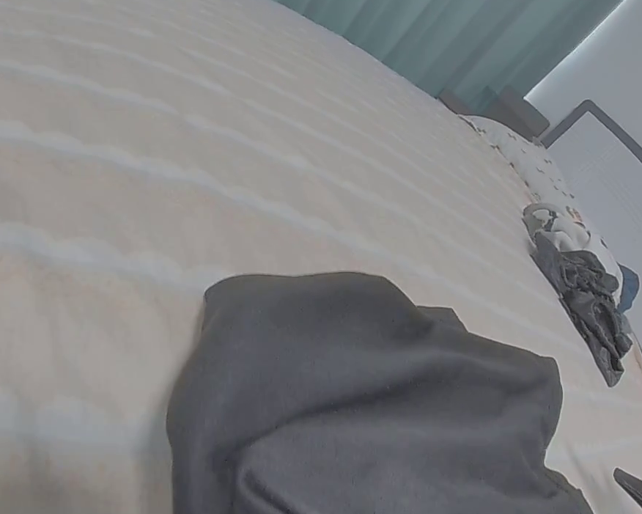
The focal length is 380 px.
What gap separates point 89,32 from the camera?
0.966 feet

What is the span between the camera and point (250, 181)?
0.26 m

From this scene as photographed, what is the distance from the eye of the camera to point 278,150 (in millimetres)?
315

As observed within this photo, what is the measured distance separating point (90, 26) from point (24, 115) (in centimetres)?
19.4

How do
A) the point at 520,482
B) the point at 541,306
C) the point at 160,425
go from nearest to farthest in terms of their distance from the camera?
the point at 160,425
the point at 520,482
the point at 541,306

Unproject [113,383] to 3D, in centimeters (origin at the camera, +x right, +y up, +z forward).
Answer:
(-7.2, -4.2, 11.4)

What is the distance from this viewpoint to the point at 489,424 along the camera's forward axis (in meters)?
0.22

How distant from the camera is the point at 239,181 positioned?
0.25 m

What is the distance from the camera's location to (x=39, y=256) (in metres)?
0.13

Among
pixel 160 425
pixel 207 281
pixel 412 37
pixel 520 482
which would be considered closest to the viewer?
pixel 160 425

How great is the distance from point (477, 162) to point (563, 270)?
1.301 ft

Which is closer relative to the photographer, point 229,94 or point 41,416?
point 41,416

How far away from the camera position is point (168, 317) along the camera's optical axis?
0.484ft

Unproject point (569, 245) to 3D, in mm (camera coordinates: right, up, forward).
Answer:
(512, 48, 757)

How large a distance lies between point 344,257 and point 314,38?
797 millimetres

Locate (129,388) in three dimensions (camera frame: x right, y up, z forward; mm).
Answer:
(-67, -44, 117)

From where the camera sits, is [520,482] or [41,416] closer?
[41,416]

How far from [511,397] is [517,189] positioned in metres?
1.04

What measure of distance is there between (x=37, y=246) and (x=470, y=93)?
220.0cm

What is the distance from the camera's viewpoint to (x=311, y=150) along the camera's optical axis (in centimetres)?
35.6

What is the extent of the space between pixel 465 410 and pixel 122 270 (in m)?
0.20

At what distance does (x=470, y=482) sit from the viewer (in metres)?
0.18
